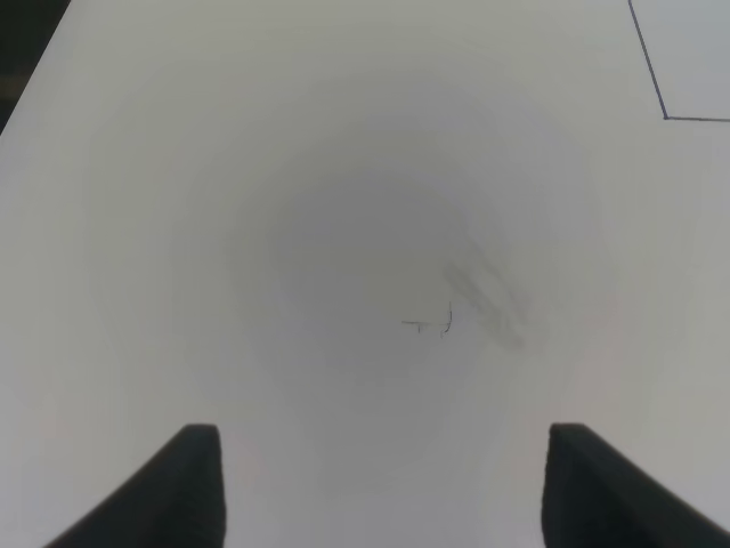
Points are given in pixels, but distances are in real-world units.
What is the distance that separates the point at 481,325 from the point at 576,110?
19.0 centimetres

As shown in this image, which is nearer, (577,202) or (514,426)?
(514,426)

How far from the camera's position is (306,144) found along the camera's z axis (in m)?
0.478

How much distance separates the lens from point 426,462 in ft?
1.157

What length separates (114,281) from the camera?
41.8 centimetres

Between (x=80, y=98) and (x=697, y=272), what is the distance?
0.431 meters

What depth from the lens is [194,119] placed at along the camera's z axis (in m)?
0.493

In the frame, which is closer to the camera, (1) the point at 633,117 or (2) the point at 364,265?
(2) the point at 364,265

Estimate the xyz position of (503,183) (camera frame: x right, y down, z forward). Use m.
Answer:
(0.091, -0.057, 0.454)

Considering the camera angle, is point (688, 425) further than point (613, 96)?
No

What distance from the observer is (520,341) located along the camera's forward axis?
0.390 meters

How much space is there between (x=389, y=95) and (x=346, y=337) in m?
0.200

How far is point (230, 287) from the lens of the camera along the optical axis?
414mm

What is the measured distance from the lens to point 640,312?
39.9 cm

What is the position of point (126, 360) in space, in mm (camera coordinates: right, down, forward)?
(-132, 50, 388)

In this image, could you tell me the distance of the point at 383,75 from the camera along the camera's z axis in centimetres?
51.5

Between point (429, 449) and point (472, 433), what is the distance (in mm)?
24

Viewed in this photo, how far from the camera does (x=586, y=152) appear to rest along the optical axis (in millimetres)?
468

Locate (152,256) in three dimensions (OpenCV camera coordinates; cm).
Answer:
(-13.0, -0.8, 42.7)

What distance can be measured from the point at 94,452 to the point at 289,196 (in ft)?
0.627

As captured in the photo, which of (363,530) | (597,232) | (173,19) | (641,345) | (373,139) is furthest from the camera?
(173,19)

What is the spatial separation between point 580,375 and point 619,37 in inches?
11.42

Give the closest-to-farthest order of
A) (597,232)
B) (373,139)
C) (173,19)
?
(597,232), (373,139), (173,19)
